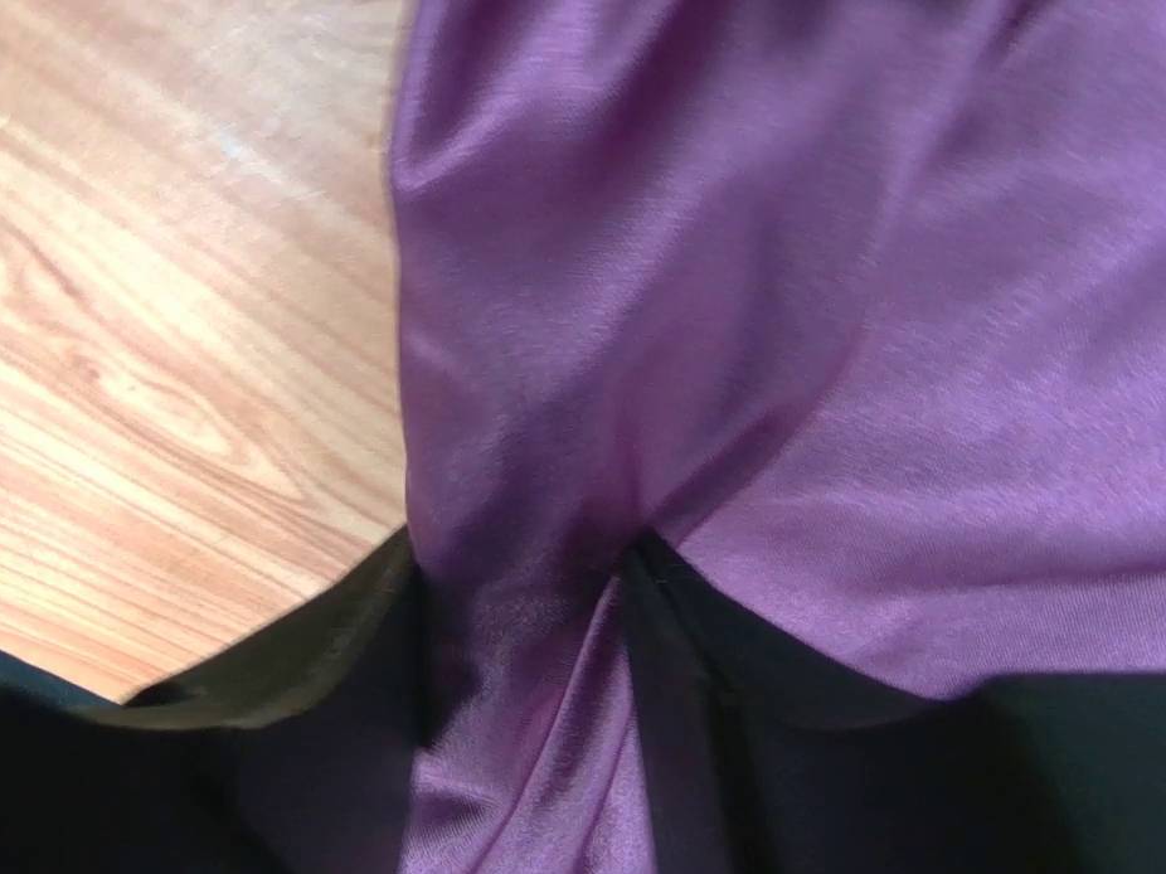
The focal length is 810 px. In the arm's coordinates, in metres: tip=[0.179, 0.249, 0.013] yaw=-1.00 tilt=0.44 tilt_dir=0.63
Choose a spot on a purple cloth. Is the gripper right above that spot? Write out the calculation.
Purple cloth: at (875, 291)
Where the gripper would land: (529, 543)
Gap right in the image ≈ 0.056 m
Gap up in the image ≈ 0.046 m
Image right, in the arm's axes = (cos(yaw), sin(yaw)) = (cos(-1.00), sin(-1.00)) = (0.540, -0.841)
Image up, in the arm's axes = (-sin(yaw), cos(yaw)) = (0.841, 0.540)
Move = gap right × image right + gap up × image up = 0.056 × (0.540, -0.841) + 0.046 × (0.841, 0.540) = (0.069, -0.022) m
Goal = tip + move = (0.179, 0.249) + (0.069, -0.022) = (0.248, 0.227) m
Length of the move = √(0.069² + (-0.022)²) = 0.072 m
Lined up (within 0.02 m)? 0.072 ≥ 0.02, so no
